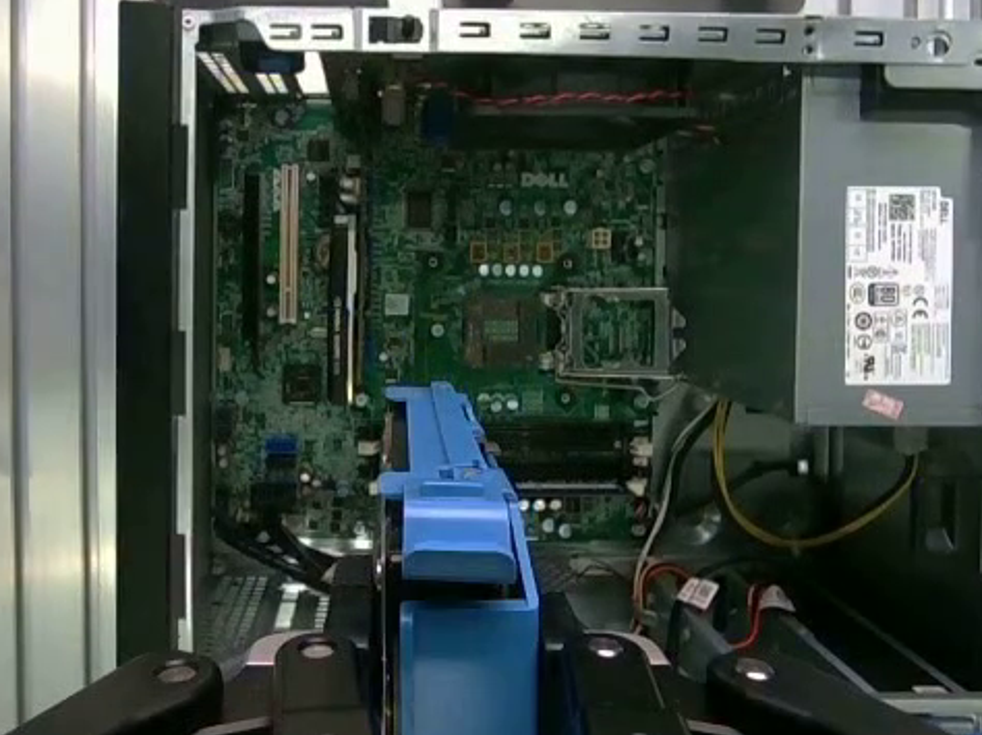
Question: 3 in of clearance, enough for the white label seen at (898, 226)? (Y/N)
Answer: Y.

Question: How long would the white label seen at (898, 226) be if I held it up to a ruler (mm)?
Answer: I'd guess 77 mm.

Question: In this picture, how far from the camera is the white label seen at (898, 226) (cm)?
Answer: I'd say 31.8 cm.

